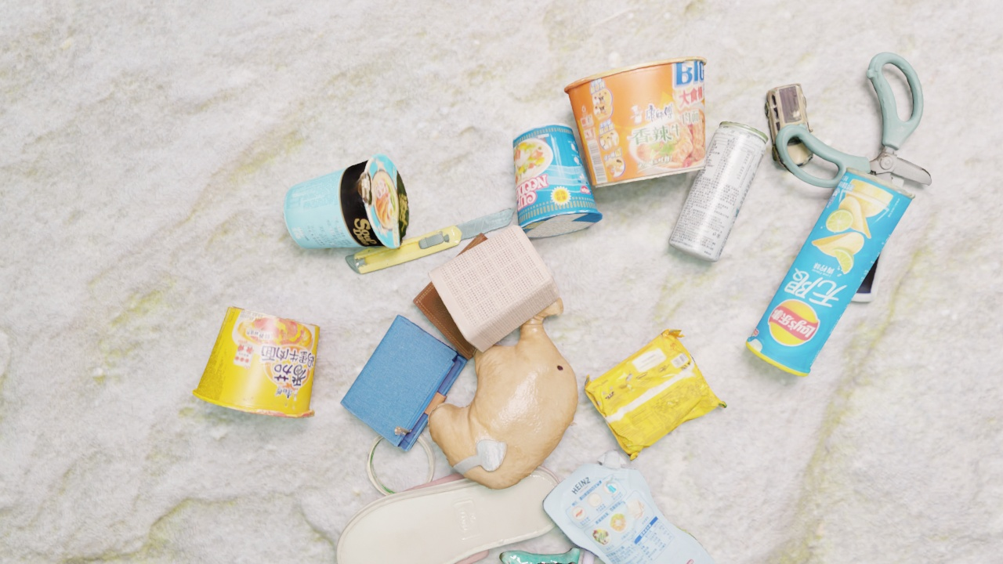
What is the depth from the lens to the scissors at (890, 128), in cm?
75.6
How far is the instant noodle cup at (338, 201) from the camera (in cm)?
84.8
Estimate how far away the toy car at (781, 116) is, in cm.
78.4
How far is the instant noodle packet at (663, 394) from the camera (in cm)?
80.8
